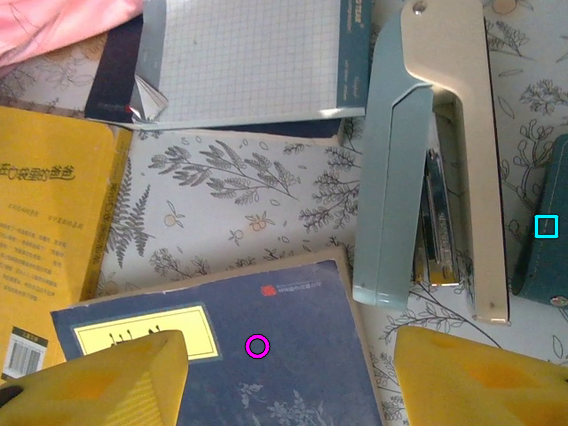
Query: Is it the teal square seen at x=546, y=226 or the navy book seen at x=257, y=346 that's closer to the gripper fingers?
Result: Closest is the navy book.
